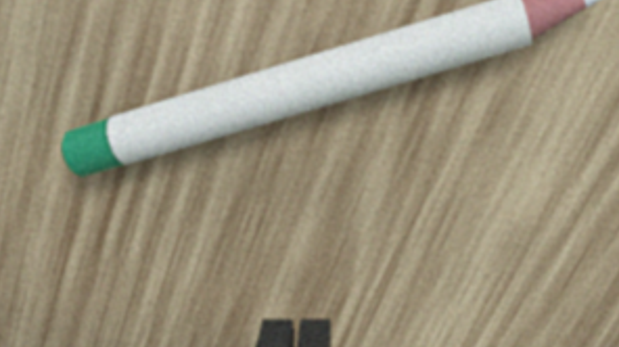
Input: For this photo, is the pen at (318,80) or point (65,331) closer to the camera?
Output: Between point (65,331) and the pen at (318,80), the nearer to the camera turns out to be the pen at (318,80).
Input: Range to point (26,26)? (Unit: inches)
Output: Point (26,26) is at a depth of 5.5 inches.
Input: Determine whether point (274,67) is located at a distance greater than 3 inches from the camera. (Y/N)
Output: Y.
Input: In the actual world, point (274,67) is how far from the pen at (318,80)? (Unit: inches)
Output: The pen at (318,80) lies at a distance from point (274,67) of about 0.3 inches.
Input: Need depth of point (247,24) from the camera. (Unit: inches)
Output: In this image, the depth of point (247,24) is roughly 5.4 inches.
